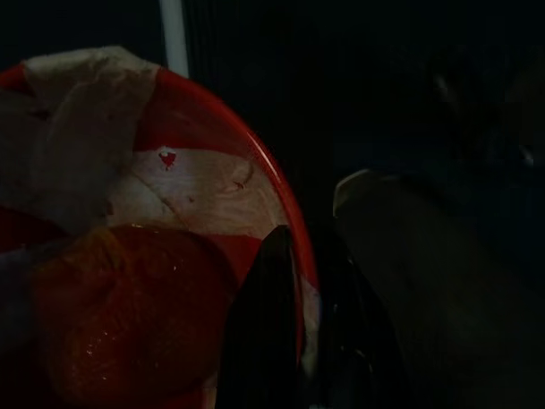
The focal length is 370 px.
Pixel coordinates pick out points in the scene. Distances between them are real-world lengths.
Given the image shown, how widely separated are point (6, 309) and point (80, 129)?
0.210 ft

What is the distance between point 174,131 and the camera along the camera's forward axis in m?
0.117

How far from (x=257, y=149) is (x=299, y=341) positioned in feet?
0.136

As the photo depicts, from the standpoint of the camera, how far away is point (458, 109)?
0.607 m

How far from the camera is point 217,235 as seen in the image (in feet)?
0.442

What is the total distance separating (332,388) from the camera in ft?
0.218

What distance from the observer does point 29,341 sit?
0.402 ft

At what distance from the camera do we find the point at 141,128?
4.63 inches

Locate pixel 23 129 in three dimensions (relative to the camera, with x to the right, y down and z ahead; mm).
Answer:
(-69, -21, 102)

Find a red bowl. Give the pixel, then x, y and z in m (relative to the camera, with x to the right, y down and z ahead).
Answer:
(196, 202), at (-0.027, -0.001, 0.133)

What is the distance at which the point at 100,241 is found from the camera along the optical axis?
0.124 m

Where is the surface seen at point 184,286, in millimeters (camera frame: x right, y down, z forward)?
(-31, 29, 131)

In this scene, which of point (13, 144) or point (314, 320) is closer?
point (314, 320)

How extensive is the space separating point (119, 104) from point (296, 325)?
0.249 ft

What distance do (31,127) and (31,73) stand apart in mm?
24

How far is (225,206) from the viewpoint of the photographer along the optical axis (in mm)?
130

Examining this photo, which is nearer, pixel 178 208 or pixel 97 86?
pixel 97 86
